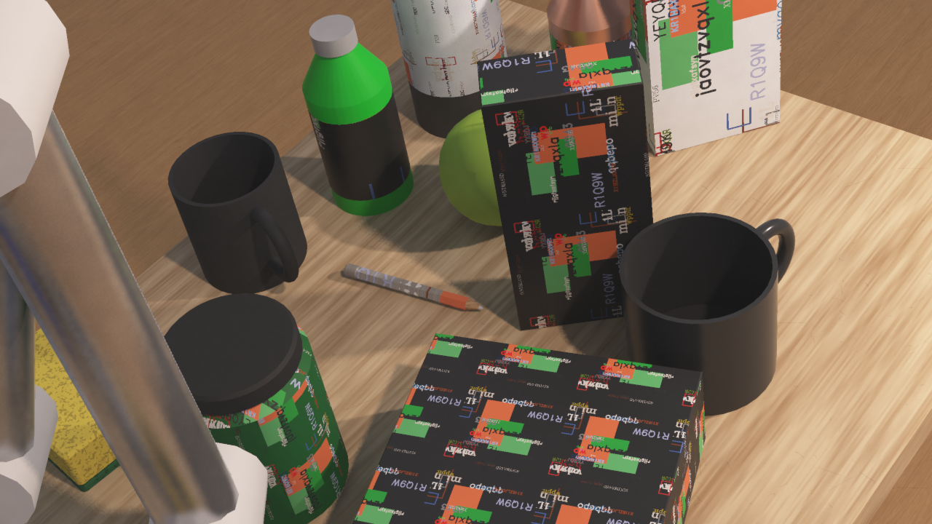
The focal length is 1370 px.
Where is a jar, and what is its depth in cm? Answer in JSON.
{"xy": [264, 399], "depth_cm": 71.9}
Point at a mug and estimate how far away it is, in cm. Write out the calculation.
Location: (242, 223)
Edges: (187, 230), (292, 196)
Size in the image = √((292 − 187)² + (230 − 196)²) = 110 px
Actual size ≈ 7.3 cm
Distance from the camera = focal length × actual size ÷ size in the image = 1370 × 7.3 ÷ 110 = 90.9 cm
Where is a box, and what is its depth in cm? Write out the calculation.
Location: (568, 175)
Edges: (497, 197), (649, 174)
Size in the image = √((649 − 497)² + (197 − 174)²) = 154 px
Actual size ≈ 8.9 cm
Distance from the camera = focal length × actual size ÷ size in the image = 1370 × 8.9 ÷ 154 = 79.2 cm
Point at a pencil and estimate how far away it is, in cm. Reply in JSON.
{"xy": [411, 287], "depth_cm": 91.0}
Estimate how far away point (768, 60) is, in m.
0.943
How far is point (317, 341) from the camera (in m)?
0.899
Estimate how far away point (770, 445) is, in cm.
78.8
